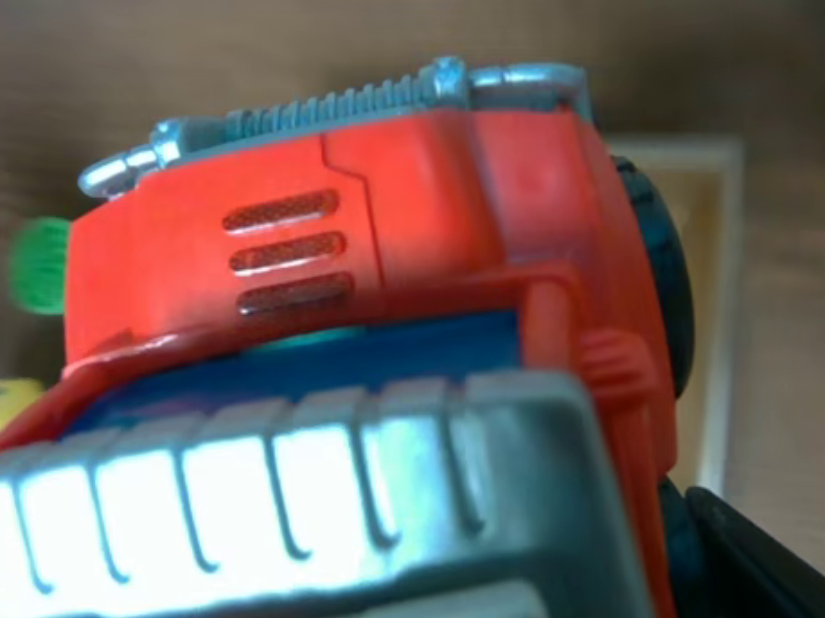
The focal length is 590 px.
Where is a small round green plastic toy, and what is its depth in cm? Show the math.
Location: (44, 236)
Edges: (35, 311), (42, 218)
Apparent size = √((42 − 35)² + (311 − 218)²) = 93 px
Actual size ≈ 4.9 cm
Distance from the camera = focal length × actual size / apparent size = 590 × 4.9 / 93 = 31.1 cm
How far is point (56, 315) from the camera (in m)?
0.322
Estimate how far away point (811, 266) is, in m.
0.236
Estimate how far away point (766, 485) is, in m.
0.236
